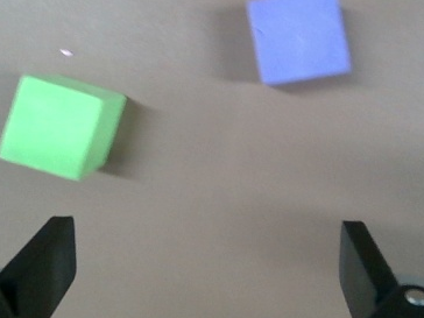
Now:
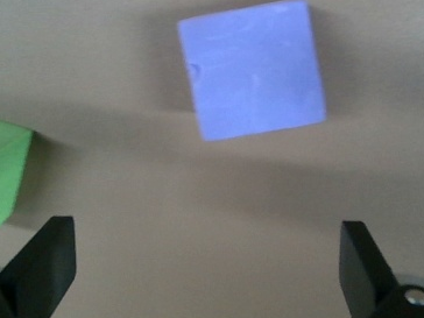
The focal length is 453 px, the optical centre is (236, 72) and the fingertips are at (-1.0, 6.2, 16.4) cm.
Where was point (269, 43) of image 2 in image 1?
[311, 16]
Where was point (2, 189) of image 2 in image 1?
[106, 136]
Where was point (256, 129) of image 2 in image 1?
[302, 76]
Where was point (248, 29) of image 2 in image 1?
[296, 6]
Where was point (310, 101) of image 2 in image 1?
[340, 57]
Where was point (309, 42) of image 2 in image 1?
[338, 16]
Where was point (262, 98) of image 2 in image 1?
[306, 53]
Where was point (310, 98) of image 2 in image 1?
[340, 54]
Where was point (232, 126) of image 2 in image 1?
[285, 73]
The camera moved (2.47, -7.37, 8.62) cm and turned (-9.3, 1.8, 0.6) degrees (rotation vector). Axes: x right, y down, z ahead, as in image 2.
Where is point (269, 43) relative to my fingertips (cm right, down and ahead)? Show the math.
Match in image 1: (311, 16)
Lens distortion: small
Corrected for the turn = (311, 16) rotated by (9.3, -1.8, -0.6) degrees = (298, -61)
Parallax in y = -61 - 43 = -104 px
Pixels from centre = -61 - 72 = -133 px
Depth = (focal length * move down - pixels from centre * move ahead) / parallax = (453 * (-7.37) - (-133) * 8.62) / (-104) = (-3338.61 - (-1146.46)) / (-104) = -2192.15 / (-104) = 21.1 cm
Right of the camera = (x - centre x) * depth / focal length = (269 - 236) * 21.1 / 453 = 1.5 cm
Down from the camera = (y - centre y) * depth / focal length = (43 - 72) * 21.1 / 453 = -1.4 cm
From the fingertips = (right, down, depth) - fingertips = (1.5, -1.4, 21.1) - (-1.0, 6.2, 16.4) = (2.5, -7.6, 4.7) cm
Is that point where the fingertips would close? no
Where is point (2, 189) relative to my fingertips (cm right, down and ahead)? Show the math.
Match in image 1: (106, 136)
Lens distortion: small
Corrected for the turn = (106, 136) rotated by (9.3, -1.8, -0.6) degrees = (92, 64)
Parallax in y = 64 - 189 = -125 px
Pixels from centre = 64 - 72 = -8 px
Depth = (focal length * move down - pixels from centre * move ahead) / parallax = (453 * (-7.37) - (-8) * 8.62) / (-125) = (-3338.61 - (-68.96)) / (-125) = -3269.65 / (-125) = 26.2 cm
Right of the camera ≈ -13.7 cm
Down from the camera ≈ 6.8 cm
From the fingertips = (right, down, depth) - fingertips = (-13.7, 6.8, 26.2) - (-1.0, 6.2, 16.4) = (-12.7, 0.6, 9.8) cm
Is that point where the fingertips would close? no
